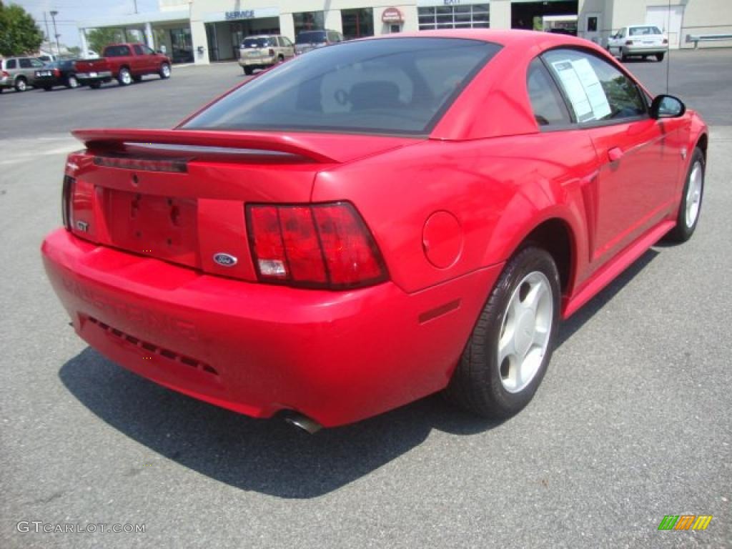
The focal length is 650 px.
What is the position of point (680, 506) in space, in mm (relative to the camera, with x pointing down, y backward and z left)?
(771, -2154, -1047)

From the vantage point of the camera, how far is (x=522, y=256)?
2.54m

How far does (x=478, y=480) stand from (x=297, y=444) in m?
0.73

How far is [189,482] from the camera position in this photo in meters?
2.36

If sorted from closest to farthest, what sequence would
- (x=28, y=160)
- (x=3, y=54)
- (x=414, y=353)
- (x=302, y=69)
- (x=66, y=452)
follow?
(x=414, y=353), (x=66, y=452), (x=302, y=69), (x=28, y=160), (x=3, y=54)

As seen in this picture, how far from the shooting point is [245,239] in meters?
2.04

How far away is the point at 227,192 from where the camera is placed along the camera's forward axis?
206cm

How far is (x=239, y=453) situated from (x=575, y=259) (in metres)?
1.68

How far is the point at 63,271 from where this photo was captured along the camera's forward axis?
257cm

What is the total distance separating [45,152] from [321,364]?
11.4 m

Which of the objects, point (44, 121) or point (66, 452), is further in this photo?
point (44, 121)

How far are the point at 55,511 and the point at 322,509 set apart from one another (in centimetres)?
92

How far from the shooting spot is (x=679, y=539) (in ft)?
6.63

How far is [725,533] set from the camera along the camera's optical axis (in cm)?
203

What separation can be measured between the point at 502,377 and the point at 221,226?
1.29m

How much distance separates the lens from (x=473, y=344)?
2385 millimetres

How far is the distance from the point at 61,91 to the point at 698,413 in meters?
34.9

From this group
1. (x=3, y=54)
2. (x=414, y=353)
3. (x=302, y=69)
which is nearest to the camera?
(x=414, y=353)

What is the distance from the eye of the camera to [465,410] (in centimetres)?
264

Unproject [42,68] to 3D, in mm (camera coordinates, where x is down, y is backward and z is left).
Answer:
(-10476, -33031, 16488)

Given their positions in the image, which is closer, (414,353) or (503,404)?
(414,353)

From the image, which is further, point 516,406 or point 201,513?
point 516,406

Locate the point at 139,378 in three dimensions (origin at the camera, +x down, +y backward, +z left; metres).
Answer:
(0.50, -3.13, 1.10)
